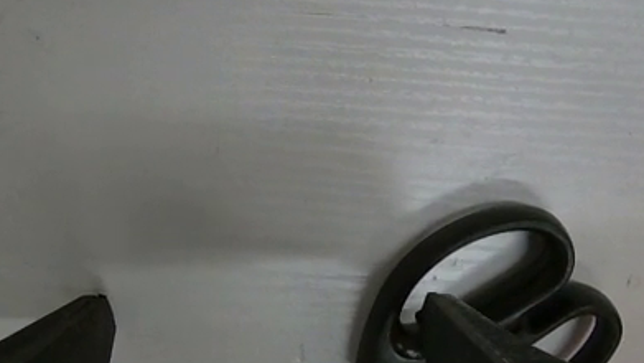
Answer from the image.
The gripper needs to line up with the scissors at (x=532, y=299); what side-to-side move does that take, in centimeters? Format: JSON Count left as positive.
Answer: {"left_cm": -6.5}
